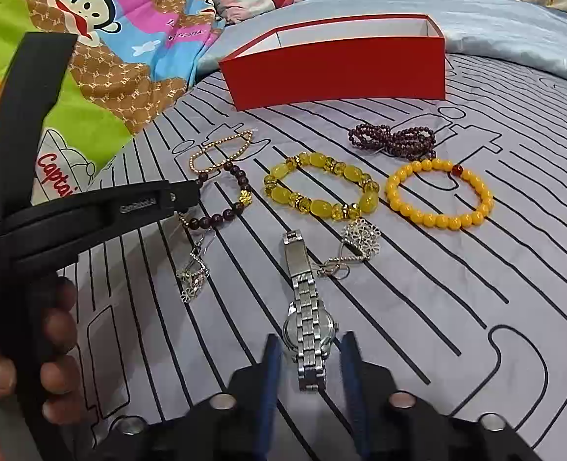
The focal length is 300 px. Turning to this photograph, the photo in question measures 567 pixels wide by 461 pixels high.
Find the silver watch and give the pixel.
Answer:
(308, 317)

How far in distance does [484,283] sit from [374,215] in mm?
73

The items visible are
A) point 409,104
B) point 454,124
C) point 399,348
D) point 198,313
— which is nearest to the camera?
point 399,348

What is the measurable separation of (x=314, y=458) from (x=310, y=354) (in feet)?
0.144

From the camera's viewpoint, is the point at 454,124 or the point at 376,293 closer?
the point at 376,293

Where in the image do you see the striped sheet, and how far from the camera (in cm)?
[528,307], 10.4 cm

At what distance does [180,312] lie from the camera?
162 mm

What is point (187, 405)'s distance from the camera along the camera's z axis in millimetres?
121

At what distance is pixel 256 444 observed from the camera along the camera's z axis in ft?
0.197

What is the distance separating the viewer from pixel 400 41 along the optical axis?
0.711ft

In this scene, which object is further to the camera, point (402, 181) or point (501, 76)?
point (501, 76)

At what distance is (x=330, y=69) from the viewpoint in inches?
10.29

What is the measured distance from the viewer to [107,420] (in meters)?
0.124

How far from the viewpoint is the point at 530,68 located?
281mm

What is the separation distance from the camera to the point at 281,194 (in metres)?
0.196

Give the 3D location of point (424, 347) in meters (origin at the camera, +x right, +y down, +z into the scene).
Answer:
(0.059, 0.048, 0.111)

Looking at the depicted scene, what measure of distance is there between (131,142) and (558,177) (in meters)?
0.478

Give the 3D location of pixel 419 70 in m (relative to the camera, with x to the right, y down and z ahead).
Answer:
(0.119, -0.152, 0.231)

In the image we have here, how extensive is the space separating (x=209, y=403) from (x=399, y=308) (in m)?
0.093
